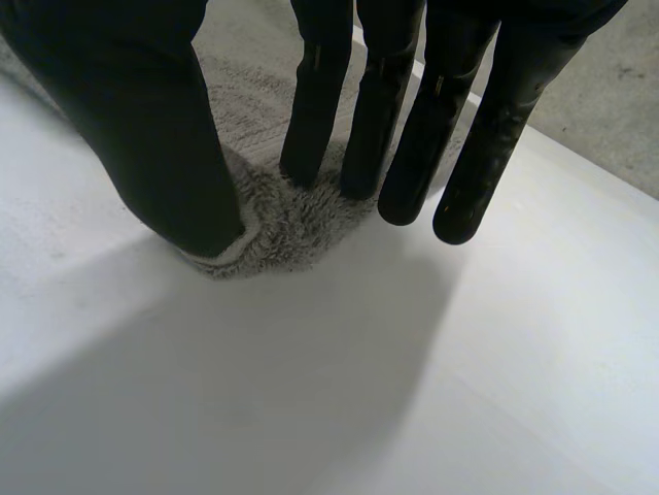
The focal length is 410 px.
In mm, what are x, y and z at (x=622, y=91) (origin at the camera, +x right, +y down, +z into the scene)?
(373, -192, 505)

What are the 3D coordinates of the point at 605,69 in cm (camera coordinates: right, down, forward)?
(35.2, -21.9, 50.5)

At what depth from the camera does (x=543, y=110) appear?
0.55 m

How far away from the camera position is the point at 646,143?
1.685 ft

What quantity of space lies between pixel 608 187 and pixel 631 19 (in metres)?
0.20

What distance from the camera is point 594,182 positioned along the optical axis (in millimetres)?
504

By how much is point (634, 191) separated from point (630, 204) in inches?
1.99

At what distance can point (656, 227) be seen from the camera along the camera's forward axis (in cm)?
47.3

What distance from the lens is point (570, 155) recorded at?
0.54 m

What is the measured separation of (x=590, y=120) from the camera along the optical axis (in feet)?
1.75

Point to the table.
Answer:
(463, 361)

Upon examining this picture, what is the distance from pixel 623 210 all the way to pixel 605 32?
0.22 m

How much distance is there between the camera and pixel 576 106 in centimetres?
53.4

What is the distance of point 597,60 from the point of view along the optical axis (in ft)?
1.66
